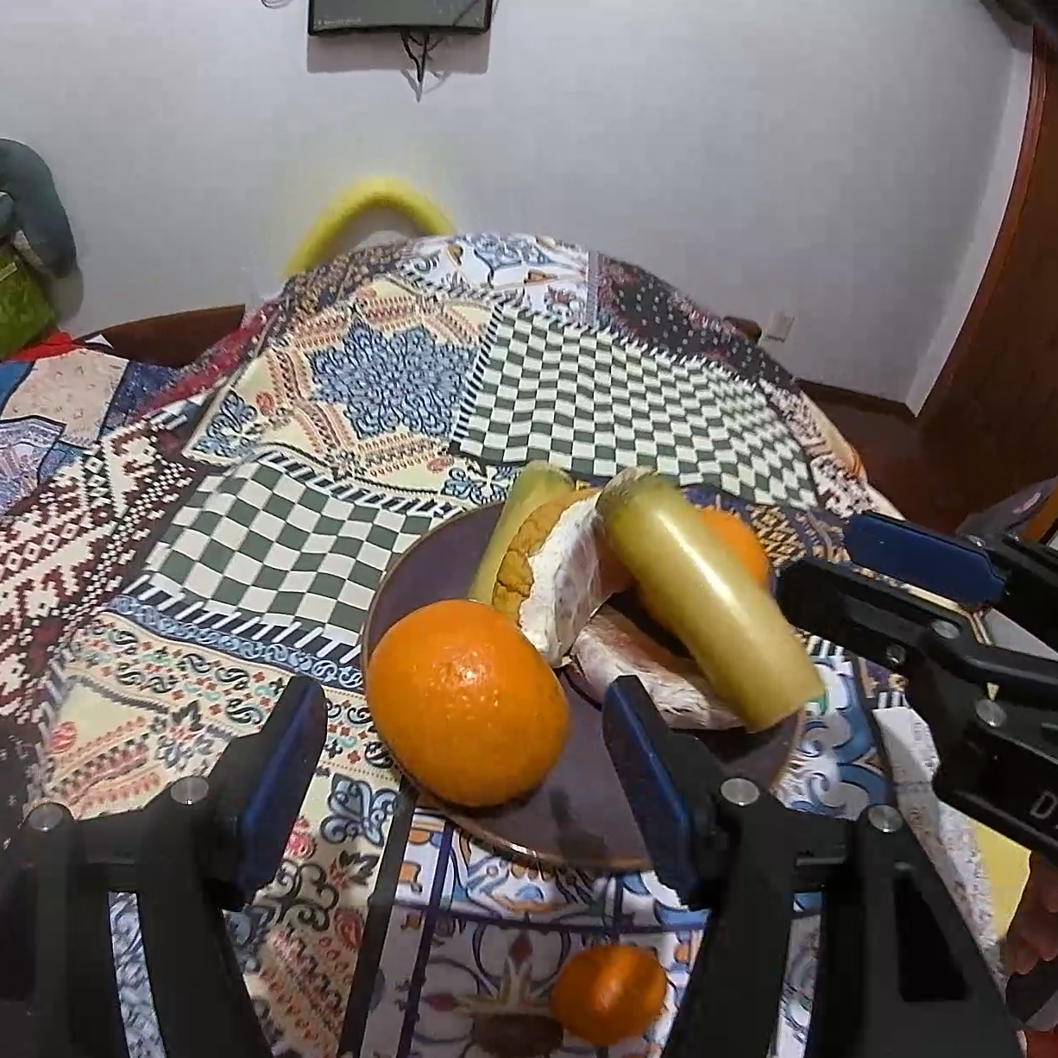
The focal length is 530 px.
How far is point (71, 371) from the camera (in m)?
0.63
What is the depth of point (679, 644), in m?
0.22
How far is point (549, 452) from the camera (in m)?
0.34
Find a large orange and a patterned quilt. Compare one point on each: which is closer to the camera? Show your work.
Large orange: at (468, 704), depth ~ 13.9 cm
Patterned quilt: at (152, 549), depth ~ 23.4 cm
Comparison: 13.9 < 23.4
Answer: large orange
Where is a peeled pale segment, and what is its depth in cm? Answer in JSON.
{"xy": [612, 646], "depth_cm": 20.6}
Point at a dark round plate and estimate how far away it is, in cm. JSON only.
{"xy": [578, 821], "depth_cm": 16.7}
